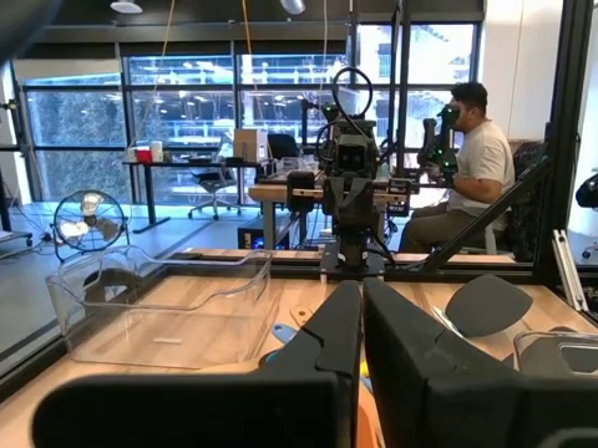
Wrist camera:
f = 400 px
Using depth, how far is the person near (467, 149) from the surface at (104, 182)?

446 centimeters

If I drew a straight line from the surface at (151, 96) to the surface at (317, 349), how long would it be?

527 centimeters

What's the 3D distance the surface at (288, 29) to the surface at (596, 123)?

326 centimeters

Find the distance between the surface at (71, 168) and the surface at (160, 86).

153 centimeters

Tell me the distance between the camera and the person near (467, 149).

208 centimeters

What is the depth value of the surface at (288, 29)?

440 centimeters

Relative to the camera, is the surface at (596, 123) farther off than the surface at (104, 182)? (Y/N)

N

